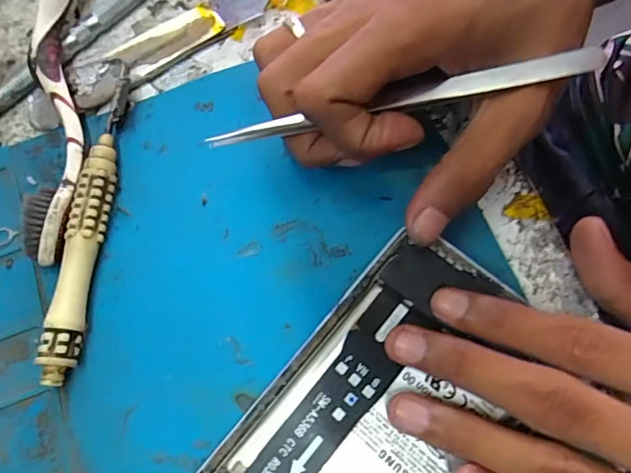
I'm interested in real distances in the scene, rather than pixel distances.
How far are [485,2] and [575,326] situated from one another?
0.330 feet

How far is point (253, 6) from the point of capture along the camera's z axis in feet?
0.719

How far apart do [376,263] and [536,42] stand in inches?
3.53

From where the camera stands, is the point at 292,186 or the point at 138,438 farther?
the point at 292,186

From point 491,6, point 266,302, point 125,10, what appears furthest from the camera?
point 125,10

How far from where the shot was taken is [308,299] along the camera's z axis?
176mm

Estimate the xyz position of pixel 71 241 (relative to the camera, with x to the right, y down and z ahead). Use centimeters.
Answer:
(-8.7, 0.2, 17.3)

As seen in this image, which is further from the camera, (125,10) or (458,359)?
(125,10)

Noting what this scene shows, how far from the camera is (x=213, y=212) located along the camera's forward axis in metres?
0.189

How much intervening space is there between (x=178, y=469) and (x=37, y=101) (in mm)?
160

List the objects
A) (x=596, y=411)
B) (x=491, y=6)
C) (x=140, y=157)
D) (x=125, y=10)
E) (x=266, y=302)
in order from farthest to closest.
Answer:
(x=125, y=10) > (x=140, y=157) > (x=266, y=302) > (x=491, y=6) > (x=596, y=411)

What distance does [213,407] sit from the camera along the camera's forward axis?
0.167 m

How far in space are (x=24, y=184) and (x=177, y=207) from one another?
6.4 centimetres

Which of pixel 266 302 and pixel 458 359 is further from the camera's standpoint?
pixel 266 302

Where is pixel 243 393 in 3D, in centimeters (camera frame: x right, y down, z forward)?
(-2.5, 5.4, 16.7)

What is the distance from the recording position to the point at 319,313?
17.3 centimetres

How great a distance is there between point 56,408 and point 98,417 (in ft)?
0.051

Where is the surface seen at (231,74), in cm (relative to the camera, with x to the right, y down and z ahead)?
(-3.6, -7.0, 20.9)

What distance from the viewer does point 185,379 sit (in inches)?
6.72

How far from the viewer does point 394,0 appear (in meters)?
0.145

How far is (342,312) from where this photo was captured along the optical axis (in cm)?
16.7

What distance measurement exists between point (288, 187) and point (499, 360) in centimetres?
9.8

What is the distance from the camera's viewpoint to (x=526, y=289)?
176 millimetres
